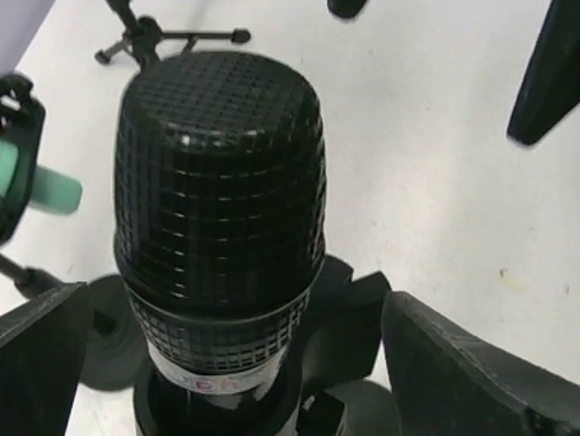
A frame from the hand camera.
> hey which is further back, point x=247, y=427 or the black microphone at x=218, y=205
It's point x=247, y=427.
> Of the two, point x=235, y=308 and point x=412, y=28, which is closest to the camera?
That's point x=235, y=308.
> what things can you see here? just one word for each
microphone, tripod, gripper, table
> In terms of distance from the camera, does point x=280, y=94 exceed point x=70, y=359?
nope
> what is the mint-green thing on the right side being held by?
the mint-green thing is actually on the left side, held by a black clip-like piece.
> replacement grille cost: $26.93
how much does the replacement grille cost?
$26.93
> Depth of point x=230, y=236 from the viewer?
Somewhere near 11.3 centimetres.
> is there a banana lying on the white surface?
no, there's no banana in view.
